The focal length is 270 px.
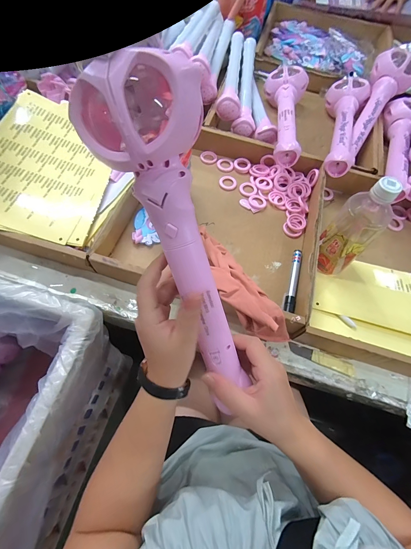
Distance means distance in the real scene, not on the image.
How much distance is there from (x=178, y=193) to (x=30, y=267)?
0.368m

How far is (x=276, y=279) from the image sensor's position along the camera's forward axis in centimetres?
47.7

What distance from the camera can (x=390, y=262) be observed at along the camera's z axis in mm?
512

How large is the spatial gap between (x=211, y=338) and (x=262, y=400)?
0.264ft

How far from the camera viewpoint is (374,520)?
0.244 m

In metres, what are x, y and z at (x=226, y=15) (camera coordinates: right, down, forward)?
(0.058, -0.698, 0.721)

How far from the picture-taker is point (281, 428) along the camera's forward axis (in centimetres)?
27.5

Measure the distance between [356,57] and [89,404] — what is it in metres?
1.165

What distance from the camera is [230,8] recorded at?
707 mm

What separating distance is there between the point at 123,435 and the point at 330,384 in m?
0.306

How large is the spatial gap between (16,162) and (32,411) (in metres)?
0.412

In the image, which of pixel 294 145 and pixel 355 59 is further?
pixel 355 59

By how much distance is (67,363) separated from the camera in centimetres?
36.8

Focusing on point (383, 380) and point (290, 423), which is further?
point (383, 380)

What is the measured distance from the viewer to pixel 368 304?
45.9 cm

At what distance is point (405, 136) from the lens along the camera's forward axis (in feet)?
1.883

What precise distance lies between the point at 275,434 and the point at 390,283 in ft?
1.198

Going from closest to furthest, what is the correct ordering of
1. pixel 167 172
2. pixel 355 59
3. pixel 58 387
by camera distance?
pixel 167 172, pixel 58 387, pixel 355 59

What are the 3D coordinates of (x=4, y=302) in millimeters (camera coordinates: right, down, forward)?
(-292, 41, 389)

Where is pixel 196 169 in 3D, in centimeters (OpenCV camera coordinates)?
(-1.9, -22.8, 58.1)

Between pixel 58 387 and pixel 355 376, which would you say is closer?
pixel 58 387

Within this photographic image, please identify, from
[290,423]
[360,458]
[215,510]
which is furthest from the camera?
[360,458]

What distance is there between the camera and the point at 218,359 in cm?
27.4
